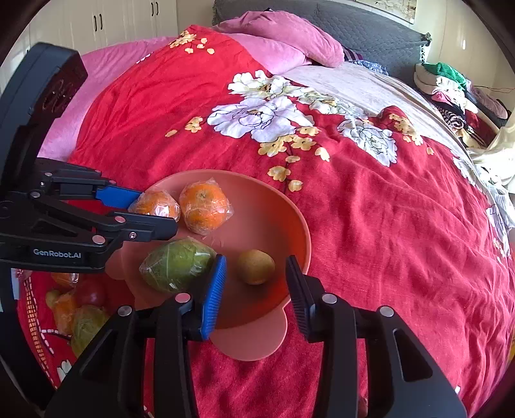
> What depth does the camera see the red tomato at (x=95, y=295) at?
4.4 in.
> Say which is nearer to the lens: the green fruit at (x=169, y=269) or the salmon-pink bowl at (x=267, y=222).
The green fruit.
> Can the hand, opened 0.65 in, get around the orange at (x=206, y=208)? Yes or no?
No.
